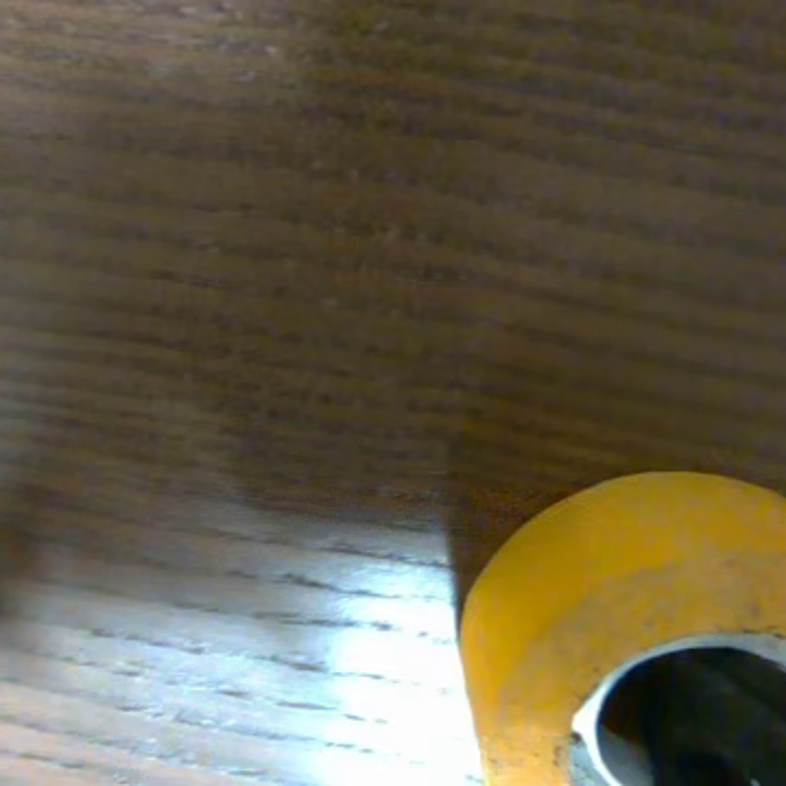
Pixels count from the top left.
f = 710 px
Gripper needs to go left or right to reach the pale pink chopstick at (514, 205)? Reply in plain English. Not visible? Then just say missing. missing
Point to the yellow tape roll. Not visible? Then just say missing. (682, 570)
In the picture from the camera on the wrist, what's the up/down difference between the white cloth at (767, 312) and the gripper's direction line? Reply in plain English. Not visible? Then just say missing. missing
